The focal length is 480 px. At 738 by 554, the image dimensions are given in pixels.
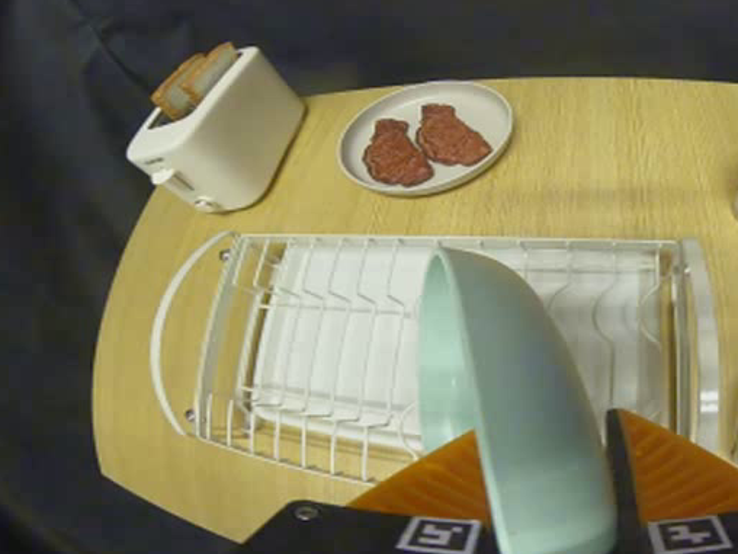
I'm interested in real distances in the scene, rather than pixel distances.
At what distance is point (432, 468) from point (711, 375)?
0.209 meters

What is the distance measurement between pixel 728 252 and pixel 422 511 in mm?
397

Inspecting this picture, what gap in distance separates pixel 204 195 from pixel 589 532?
0.528 metres

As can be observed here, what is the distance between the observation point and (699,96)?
1.270 feet

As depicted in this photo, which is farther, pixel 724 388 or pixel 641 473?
pixel 724 388

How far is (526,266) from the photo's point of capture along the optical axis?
391 mm

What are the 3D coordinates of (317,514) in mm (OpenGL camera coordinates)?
(-16, -56, -90)

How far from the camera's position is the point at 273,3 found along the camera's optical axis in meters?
0.578

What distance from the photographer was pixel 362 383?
416 millimetres

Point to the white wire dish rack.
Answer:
(311, 338)

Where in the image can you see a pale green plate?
(515,397)

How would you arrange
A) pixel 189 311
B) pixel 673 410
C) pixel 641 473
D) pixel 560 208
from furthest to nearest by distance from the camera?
pixel 189 311 > pixel 560 208 > pixel 673 410 > pixel 641 473

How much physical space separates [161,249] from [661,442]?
0.640 meters

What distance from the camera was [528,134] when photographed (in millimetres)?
463

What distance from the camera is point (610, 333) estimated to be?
342 mm

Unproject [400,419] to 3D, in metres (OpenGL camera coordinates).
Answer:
(0.019, -0.136, -0.389)

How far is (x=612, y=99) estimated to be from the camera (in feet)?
1.419

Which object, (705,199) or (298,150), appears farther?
(298,150)

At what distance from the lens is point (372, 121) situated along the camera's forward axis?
0.532m

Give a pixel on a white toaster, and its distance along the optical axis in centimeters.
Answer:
(217, 128), 46.4 centimeters
